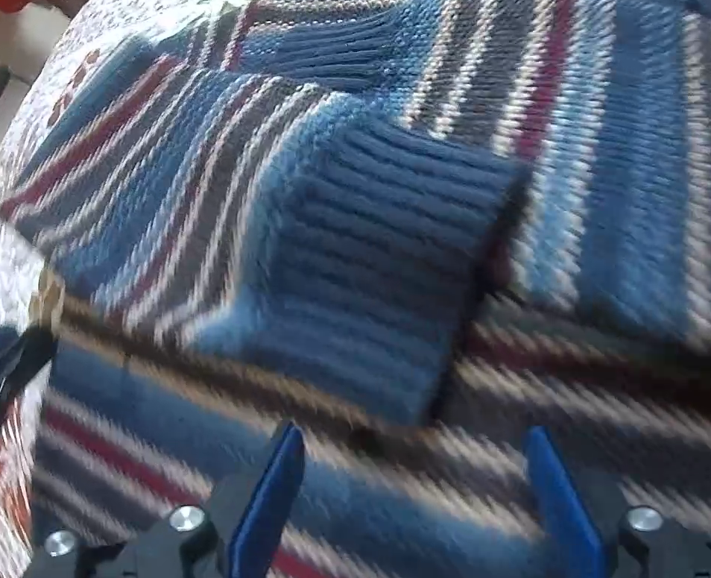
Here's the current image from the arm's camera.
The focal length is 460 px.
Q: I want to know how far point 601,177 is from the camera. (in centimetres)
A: Approximately 11.9 centimetres.
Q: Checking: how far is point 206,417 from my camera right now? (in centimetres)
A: Approximately 16.9 centimetres.
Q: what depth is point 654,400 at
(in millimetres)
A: Approximately 101 millimetres.
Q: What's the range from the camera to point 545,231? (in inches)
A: Approximately 4.8 inches.
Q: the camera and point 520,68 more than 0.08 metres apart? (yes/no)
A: Yes.
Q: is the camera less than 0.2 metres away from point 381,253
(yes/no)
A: Yes.
